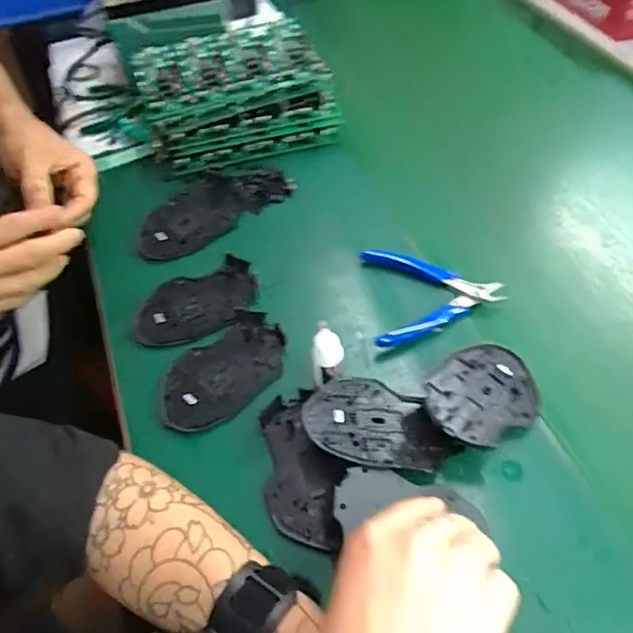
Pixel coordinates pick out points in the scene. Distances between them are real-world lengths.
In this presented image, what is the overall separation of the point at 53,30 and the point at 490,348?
802 millimetres

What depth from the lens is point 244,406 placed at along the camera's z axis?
443mm

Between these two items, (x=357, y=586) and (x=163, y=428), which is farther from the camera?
(x=163, y=428)

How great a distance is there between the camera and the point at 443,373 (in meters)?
0.421

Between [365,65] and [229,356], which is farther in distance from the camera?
[365,65]

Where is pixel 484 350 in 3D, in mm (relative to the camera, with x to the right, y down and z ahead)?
(135, 27, 445)

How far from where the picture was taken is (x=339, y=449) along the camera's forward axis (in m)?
0.386

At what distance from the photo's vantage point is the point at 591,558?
371 mm

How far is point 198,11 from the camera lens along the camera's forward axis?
0.680m

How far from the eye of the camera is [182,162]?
0.627 metres

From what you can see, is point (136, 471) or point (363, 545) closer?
point (363, 545)

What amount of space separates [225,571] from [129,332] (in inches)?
9.76

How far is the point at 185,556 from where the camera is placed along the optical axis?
0.314 m

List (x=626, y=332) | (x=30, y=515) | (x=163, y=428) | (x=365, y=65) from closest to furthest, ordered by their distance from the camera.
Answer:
(x=30, y=515) → (x=163, y=428) → (x=626, y=332) → (x=365, y=65)

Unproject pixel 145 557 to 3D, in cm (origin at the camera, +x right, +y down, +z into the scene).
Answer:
(-9.8, 13.8, 31.7)

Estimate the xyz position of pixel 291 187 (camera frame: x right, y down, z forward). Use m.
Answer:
(-0.027, -0.139, 0.597)

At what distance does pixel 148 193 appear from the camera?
60.6 centimetres

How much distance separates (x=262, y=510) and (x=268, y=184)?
1.154 ft

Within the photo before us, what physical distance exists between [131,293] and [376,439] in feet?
0.894

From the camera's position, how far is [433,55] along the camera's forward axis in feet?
3.025

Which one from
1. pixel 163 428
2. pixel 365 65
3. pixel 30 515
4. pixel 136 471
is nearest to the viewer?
pixel 30 515

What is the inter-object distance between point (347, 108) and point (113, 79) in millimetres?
418

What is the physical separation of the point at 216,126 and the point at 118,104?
179 mm
